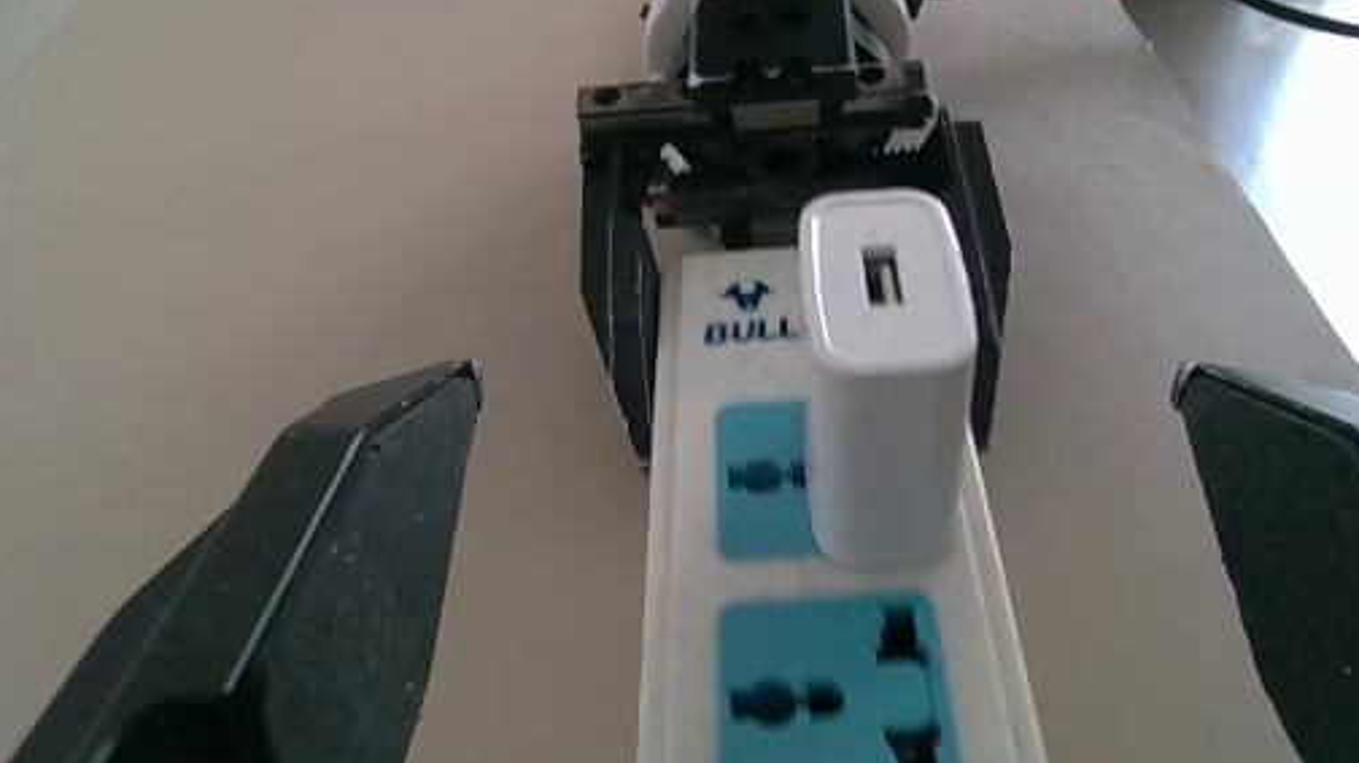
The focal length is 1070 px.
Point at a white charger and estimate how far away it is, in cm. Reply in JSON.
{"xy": [885, 373], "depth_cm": 13.3}
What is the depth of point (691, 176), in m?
0.259
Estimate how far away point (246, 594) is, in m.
0.065
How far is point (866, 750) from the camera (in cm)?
13.5
